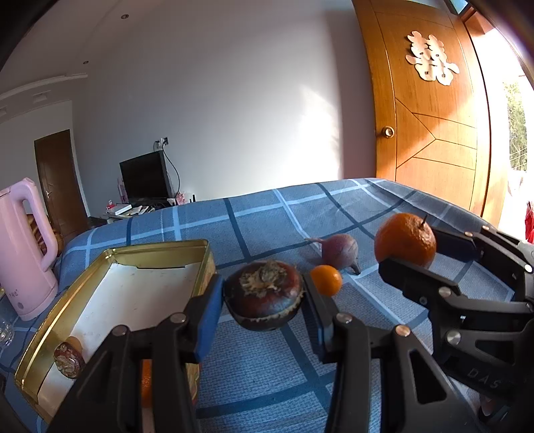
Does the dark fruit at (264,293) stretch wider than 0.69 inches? Yes
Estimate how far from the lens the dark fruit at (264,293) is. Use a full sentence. Measured from the camera, the dark fruit at (264,293) is 92 millimeters away.
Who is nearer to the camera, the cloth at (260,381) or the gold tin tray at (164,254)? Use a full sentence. Of the cloth at (260,381) and the gold tin tray at (164,254), the lower depth value goes to the cloth.
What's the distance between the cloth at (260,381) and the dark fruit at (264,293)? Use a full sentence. The straight-line distance between the cloth at (260,381) and the dark fruit at (264,293) is 106 millimeters.
